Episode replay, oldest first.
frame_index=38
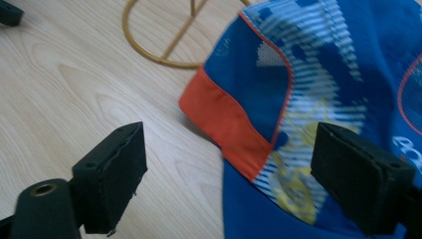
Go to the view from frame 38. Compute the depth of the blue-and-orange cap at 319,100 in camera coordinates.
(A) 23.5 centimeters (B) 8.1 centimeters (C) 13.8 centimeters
C
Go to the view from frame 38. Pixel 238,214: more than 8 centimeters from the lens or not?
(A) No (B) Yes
B
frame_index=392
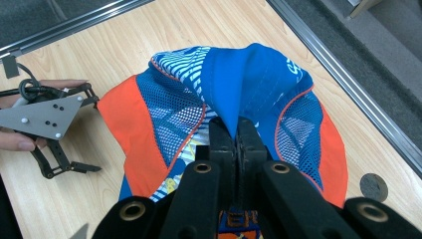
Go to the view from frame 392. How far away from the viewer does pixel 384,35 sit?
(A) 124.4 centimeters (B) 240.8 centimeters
A
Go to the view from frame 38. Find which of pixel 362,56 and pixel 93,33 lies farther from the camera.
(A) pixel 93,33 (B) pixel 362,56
A
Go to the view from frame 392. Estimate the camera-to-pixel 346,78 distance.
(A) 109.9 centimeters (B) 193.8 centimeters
A
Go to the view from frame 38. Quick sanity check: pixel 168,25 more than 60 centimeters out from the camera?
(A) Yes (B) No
B
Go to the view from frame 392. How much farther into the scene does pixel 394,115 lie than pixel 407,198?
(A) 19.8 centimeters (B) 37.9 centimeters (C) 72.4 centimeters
C
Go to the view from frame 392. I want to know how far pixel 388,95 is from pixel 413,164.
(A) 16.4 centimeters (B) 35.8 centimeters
B
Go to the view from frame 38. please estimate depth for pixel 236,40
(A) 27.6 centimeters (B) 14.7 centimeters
B
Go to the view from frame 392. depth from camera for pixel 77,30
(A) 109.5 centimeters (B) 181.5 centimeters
A
